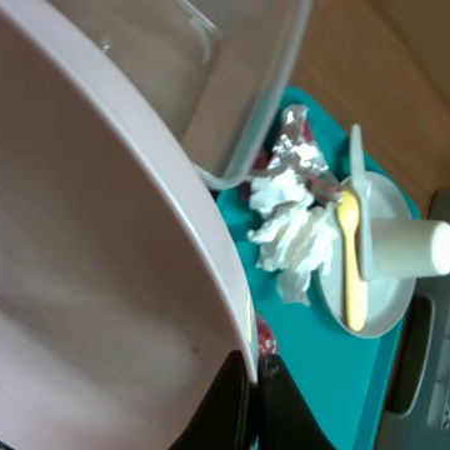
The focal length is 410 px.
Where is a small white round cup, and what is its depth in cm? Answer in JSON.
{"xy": [415, 244], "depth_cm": 43.1}
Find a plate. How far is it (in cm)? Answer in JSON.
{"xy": [390, 291], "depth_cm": 50.2}
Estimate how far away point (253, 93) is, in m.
0.316
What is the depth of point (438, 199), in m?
0.600
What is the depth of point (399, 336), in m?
0.504
